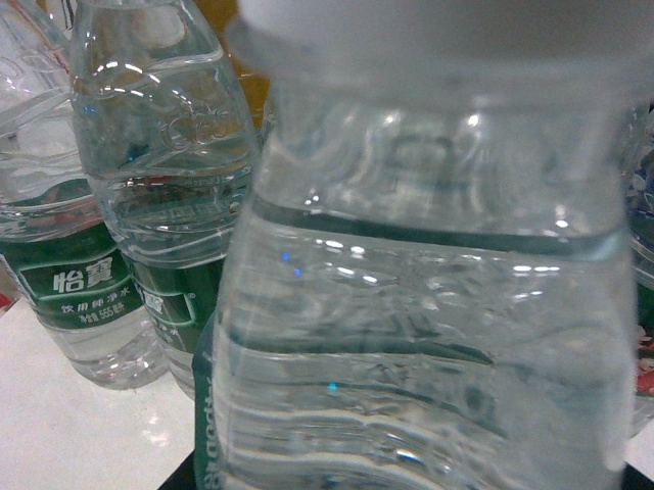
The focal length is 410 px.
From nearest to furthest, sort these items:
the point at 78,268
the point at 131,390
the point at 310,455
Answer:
the point at 310,455 < the point at 78,268 < the point at 131,390

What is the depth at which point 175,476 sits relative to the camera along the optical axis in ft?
0.27

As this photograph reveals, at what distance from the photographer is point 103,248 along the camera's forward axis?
0.17 meters

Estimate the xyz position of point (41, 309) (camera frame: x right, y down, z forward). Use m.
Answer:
(-0.134, 0.025, 0.185)

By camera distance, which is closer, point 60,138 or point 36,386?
point 60,138

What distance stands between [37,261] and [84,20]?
98mm

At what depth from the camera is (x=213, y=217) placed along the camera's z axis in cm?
14.7

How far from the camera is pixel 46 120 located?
0.459 feet

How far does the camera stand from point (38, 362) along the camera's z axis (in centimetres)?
25.3

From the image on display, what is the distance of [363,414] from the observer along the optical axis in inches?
3.45

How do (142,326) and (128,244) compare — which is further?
(142,326)

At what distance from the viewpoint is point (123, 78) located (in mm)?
124

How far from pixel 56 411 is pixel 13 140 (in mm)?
162

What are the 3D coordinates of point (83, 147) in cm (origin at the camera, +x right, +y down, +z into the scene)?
(-8.4, -3.6, 13.6)

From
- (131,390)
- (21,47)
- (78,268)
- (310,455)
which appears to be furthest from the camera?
(131,390)

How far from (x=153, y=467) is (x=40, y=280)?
4.24 inches

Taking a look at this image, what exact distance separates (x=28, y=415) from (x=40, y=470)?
0.04 meters

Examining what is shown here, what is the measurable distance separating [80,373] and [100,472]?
58 millimetres

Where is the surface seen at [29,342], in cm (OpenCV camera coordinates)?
(-20.0, 5.7, 26.5)

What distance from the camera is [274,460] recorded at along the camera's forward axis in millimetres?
74

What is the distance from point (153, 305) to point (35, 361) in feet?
0.48

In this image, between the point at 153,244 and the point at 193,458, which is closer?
the point at 193,458

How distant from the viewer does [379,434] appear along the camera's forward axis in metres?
0.08
